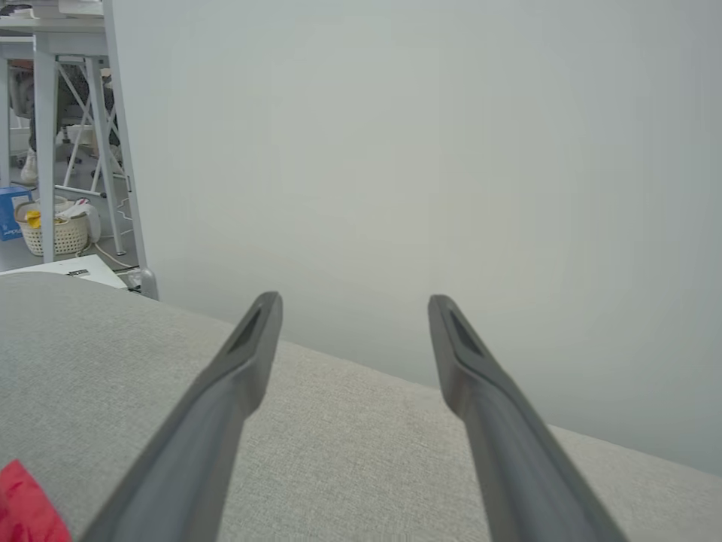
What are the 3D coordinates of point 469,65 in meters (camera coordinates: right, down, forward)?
(0.120, -0.228, 0.414)

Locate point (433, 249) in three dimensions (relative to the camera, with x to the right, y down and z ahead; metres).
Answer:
(0.096, -0.029, 0.503)

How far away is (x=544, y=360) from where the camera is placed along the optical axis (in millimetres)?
496

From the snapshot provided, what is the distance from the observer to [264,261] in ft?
2.064

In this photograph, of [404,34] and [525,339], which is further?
[525,339]

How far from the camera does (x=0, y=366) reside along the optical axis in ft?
1.054

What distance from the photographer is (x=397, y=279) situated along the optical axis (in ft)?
1.772

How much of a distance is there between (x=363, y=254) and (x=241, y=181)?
0.236 meters

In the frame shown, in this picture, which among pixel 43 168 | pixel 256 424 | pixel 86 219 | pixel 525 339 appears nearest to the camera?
pixel 256 424

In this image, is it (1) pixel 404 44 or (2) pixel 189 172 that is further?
(2) pixel 189 172

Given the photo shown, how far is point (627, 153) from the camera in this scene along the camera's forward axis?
1.273 feet

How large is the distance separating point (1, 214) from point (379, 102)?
1.570 meters

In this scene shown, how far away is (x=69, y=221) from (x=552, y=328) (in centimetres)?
144.7

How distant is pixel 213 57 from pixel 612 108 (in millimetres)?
520

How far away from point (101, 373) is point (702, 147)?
61.5 cm

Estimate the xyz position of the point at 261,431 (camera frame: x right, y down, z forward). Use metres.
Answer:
(-0.081, 0.131, 0.297)

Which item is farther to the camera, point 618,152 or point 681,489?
point 618,152

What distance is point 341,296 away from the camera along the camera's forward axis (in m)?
0.590

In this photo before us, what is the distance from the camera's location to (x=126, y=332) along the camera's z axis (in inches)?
15.62

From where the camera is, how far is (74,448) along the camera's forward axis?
0.260 meters

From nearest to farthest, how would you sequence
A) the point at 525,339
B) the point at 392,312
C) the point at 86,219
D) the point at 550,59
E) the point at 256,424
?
the point at 256,424, the point at 550,59, the point at 525,339, the point at 392,312, the point at 86,219

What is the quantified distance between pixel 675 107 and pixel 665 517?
14.35 inches

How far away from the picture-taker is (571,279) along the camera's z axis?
1.478ft
